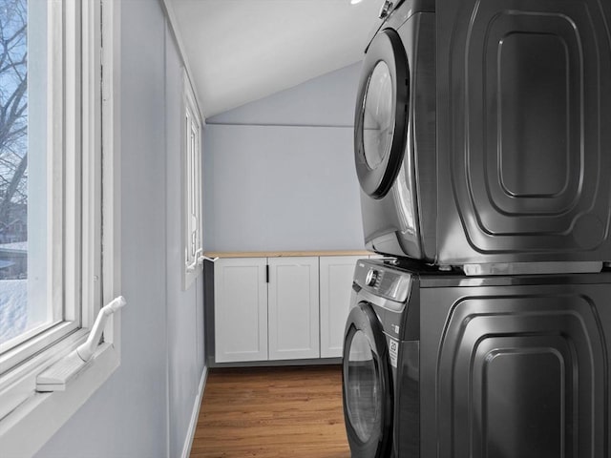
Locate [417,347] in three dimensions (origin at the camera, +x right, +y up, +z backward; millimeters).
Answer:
(291, -309, -1154)

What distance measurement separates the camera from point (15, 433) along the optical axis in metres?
0.59

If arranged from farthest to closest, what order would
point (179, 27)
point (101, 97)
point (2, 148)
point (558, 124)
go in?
point (179, 27) > point (558, 124) > point (101, 97) > point (2, 148)

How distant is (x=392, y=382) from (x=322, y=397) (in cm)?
207

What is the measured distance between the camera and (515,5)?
120 cm

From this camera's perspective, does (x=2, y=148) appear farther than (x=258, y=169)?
No

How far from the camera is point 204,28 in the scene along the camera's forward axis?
7.08 feet

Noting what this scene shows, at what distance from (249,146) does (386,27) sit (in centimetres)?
277

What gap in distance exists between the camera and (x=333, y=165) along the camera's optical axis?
13.6 feet

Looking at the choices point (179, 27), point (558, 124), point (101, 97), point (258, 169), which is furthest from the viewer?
point (258, 169)

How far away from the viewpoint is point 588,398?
1.22m

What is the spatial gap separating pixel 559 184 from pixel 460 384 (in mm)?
604

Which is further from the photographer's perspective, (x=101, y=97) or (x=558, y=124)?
(x=558, y=124)

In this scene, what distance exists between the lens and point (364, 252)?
12.5 ft

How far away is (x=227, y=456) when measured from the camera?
231 cm

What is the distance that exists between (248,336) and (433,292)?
106 inches

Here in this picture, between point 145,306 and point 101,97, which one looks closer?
point 101,97

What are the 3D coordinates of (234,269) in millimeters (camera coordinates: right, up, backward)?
(-583, -332, -3643)

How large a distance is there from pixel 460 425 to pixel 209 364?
9.65 feet

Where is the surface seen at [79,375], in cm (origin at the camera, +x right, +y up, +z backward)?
(-41, -27, -81)

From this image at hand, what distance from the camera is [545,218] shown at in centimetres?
120

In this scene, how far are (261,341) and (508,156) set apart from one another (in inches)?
112

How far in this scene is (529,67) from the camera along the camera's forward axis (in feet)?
3.96
